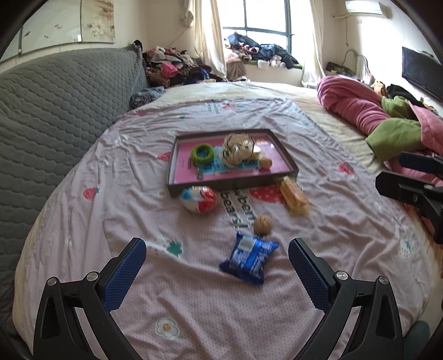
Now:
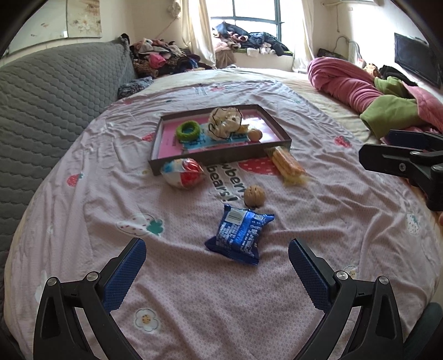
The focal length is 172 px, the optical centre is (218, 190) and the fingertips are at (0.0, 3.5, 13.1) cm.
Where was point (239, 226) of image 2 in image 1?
[249, 253]
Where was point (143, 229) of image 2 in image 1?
[164, 251]
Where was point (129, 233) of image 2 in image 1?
[152, 253]
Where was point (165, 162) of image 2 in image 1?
[183, 188]
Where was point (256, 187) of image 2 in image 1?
[265, 218]
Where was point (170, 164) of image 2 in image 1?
[188, 191]
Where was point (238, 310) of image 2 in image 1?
[245, 321]
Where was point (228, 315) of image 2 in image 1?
[237, 325]
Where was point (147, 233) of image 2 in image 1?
[168, 254]
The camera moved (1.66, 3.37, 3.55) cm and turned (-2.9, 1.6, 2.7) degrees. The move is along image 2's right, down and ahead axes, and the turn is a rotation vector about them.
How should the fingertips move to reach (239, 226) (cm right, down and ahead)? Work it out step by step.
Match in image 1: (249, 253)
Lens distortion: too large to triangulate
Depth: about 20.6 cm
Right of the camera: about 2.5 cm
Down from the camera: about 4.5 cm
From the fingertips = (right, down, depth) - fingertips = (2.5, 4.5, 20.6) - (0.0, 3.5, 13.1) = (2.5, 1.0, 7.5) cm
Between the fingers? no
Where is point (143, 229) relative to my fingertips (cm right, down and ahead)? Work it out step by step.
Match in image 1: (164, 251)
Lens distortion: too large to triangulate
Depth: about 21.7 cm
Right of the camera: about -10.5 cm
Down from the camera: about 5.5 cm
From the fingertips = (right, down, depth) - fingertips = (-10.5, 5.5, 21.7) - (0.0, 3.5, 13.1) = (-10.5, 2.0, 8.6) cm
Between the fingers? no
